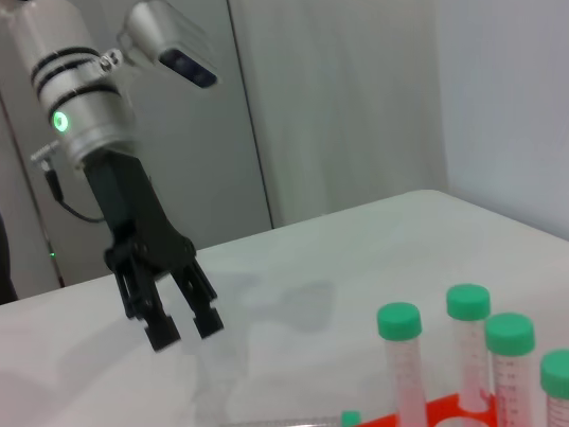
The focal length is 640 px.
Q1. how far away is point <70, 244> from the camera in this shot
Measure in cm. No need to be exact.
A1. Maybe 188cm.

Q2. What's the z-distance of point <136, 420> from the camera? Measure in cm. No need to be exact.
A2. I'd estimate 51cm.

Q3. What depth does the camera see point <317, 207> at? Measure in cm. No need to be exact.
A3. 165cm or so.

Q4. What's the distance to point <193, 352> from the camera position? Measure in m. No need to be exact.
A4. Its depth is about 0.59m.

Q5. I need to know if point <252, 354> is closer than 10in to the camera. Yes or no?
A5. No.

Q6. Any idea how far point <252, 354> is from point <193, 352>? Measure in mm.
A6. roughly 59mm

